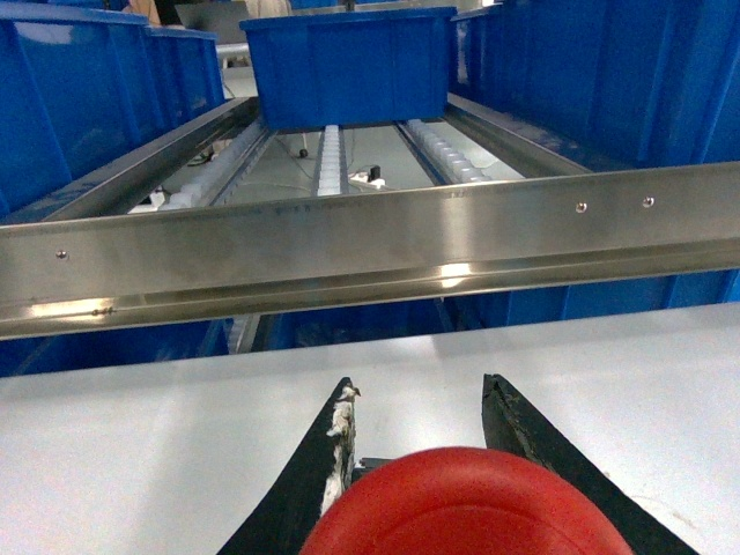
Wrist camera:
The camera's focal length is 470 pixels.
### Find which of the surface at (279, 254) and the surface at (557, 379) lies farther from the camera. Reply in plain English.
The farther one is the surface at (557, 379).

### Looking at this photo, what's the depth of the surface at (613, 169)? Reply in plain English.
Roughly 42.6 centimeters from the viewpoint.

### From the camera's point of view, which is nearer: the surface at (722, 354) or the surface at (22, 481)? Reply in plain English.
The surface at (22, 481) is the nearer one.

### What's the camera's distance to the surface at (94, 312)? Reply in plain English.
The camera is 38.6 centimeters from the surface at (94, 312).

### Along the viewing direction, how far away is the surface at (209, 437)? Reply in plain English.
It's roughly 40.4 centimeters from the lens.

